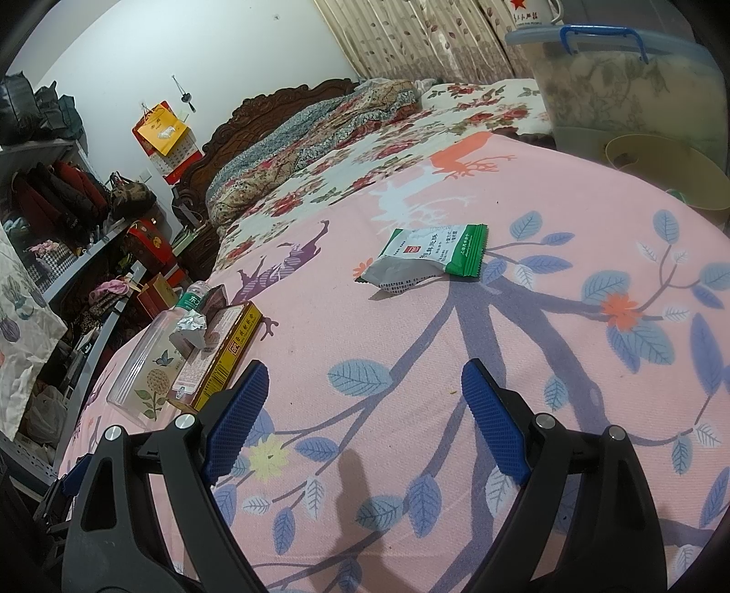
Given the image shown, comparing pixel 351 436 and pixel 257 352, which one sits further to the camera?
pixel 257 352

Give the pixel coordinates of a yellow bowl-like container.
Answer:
(666,169)

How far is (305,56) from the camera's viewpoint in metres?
1.678

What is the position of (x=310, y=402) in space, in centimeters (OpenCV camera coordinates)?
(-3.4, 7.0, 16.9)

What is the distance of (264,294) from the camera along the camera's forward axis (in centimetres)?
31.2

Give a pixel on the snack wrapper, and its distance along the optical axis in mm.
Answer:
[429,256], 206 mm

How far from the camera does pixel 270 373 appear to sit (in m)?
0.207

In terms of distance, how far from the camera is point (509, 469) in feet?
0.201

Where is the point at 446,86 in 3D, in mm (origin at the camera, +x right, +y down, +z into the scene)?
(440, -1098, 1147)

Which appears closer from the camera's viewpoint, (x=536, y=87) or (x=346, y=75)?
(x=536, y=87)

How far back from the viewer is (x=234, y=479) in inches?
5.66

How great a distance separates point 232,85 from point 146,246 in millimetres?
1406

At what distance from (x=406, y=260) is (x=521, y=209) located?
0.124m

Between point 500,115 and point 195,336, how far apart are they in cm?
91.5

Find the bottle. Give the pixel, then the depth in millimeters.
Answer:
(155,361), 223 millimeters

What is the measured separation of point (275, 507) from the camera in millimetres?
121

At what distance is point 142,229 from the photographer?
60.29 inches

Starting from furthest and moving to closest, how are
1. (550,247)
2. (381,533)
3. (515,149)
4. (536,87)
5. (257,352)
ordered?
(536,87) > (515,149) > (257,352) > (550,247) > (381,533)

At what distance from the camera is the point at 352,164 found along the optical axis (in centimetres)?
90.6

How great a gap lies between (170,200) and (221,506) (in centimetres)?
240.3
